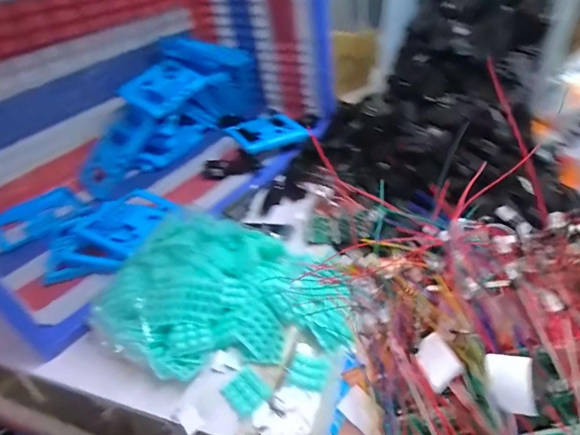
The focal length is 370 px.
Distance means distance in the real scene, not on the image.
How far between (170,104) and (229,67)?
22.4 centimetres

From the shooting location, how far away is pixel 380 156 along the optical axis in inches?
32.49

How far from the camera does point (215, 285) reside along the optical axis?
21.48 inches

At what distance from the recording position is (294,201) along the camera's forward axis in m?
0.82

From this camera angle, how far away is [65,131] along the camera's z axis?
86.6cm

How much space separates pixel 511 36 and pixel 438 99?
0.26 metres

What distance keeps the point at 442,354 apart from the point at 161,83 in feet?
2.82

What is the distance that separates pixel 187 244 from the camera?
60.2cm

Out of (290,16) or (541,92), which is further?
(290,16)

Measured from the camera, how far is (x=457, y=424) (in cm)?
21.4

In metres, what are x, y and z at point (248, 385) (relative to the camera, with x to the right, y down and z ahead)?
(-0.054, 0.220, 0.489)

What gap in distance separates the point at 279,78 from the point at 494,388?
954mm

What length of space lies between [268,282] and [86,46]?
0.70m

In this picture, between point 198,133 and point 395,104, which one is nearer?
point 395,104

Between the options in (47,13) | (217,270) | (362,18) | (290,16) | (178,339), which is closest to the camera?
(178,339)

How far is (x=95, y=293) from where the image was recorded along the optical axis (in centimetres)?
60.2

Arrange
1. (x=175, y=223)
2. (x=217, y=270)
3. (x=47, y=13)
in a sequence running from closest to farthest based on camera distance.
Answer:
(x=217, y=270) → (x=175, y=223) → (x=47, y=13)

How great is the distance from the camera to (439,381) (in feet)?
0.71

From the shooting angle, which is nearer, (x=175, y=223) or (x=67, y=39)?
(x=175, y=223)

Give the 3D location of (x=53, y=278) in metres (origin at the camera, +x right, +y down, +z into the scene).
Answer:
(-0.395, 0.102, 0.640)

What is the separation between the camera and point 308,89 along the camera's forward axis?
97.9 centimetres

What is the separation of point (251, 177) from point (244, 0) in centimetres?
47.7

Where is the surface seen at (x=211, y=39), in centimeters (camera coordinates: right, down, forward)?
(-23.8, -54.0, 113.6)
